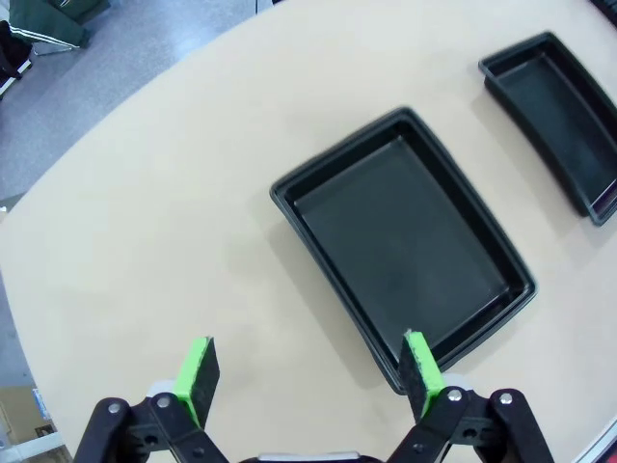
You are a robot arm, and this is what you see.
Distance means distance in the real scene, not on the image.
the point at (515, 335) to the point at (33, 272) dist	50.8 centimeters.
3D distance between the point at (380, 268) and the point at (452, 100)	17.7 centimeters.
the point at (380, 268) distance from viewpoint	27.7 centimeters.
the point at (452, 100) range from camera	29.8 centimeters.
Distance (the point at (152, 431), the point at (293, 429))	20.3 centimeters.
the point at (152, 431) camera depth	8.8 centimeters.
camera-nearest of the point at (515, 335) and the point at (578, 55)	The point at (515, 335).
